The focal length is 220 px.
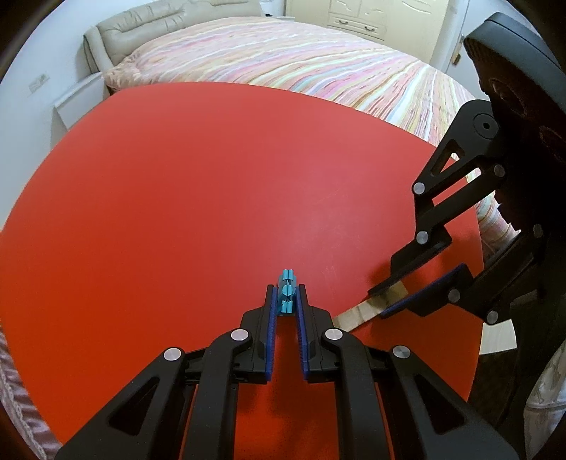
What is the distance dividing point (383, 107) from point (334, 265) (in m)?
0.441

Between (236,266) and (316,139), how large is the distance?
0.525 feet

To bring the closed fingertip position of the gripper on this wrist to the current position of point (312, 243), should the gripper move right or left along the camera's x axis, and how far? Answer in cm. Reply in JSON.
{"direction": "right", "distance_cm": 2.0}

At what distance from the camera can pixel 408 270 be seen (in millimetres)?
104

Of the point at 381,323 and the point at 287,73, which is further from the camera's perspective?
the point at 287,73

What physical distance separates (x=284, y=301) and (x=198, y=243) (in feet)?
0.271

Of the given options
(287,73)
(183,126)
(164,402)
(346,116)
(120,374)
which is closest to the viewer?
(164,402)

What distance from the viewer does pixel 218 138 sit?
0.212 meters

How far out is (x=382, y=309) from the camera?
0.131m

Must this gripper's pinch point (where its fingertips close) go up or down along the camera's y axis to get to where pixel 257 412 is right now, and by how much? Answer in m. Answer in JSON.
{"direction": "down", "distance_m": 0.071}

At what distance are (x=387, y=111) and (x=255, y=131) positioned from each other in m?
0.349

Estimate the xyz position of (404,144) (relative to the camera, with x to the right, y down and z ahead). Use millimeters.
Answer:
(154, -124, 232)

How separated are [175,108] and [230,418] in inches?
13.84

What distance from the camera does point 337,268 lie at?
15.0cm

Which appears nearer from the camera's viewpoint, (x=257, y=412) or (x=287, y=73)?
(x=257, y=412)

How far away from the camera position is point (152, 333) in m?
0.119

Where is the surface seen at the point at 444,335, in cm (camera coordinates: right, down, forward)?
(12.6, 7.6, 12.6)

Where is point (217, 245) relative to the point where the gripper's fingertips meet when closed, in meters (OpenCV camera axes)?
(-0.049, -0.031, 0.023)

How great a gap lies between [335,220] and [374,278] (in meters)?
0.055

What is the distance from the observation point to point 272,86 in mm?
400

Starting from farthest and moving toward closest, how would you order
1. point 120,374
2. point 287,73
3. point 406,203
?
1. point 287,73
2. point 406,203
3. point 120,374

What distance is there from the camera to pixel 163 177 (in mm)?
183

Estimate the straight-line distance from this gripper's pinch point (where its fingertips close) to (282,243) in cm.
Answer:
4.1

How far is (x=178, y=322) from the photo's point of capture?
0.125 m

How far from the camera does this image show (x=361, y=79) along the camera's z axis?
467 millimetres

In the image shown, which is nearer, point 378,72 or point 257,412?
point 257,412

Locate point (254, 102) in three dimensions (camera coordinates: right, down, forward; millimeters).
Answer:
(-43, -190, 255)
